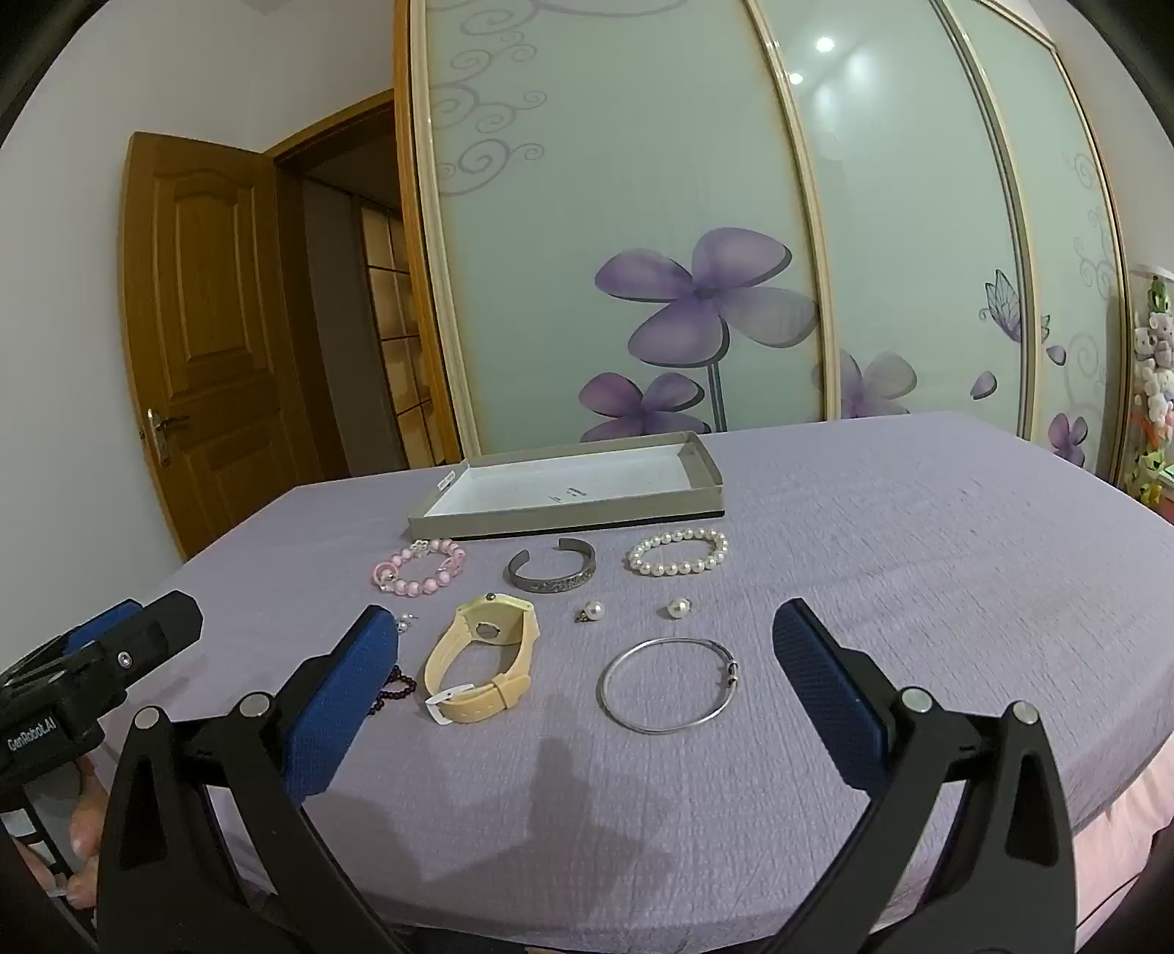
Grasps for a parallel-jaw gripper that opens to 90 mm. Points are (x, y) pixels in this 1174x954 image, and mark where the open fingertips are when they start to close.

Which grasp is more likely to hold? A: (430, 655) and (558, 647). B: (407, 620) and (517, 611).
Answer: A

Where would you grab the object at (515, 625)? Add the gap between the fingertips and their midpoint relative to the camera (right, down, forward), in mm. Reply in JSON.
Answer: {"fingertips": [[422, 671], [553, 669]], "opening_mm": 77, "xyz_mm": [-56, 106, 226]}

